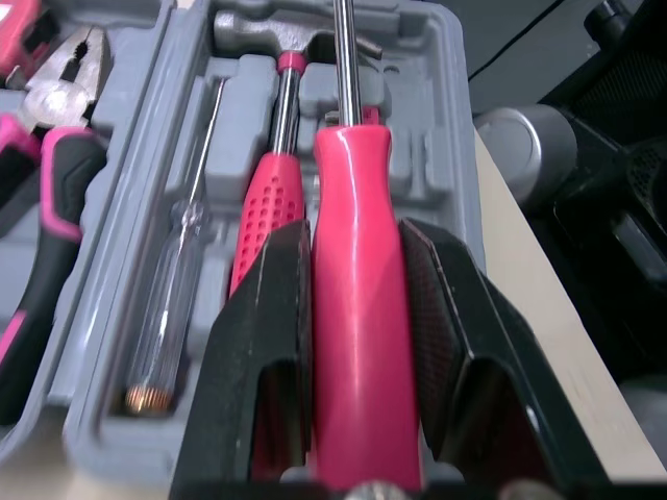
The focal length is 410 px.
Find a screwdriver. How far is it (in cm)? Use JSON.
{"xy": [153, 369], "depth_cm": 11.5}
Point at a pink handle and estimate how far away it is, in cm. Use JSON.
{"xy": [367, 426], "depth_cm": 6.9}
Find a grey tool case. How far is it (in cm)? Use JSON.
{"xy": [153, 108], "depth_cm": 14.7}
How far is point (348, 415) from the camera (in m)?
0.070
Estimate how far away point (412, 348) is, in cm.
7.6
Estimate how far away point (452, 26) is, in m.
0.178
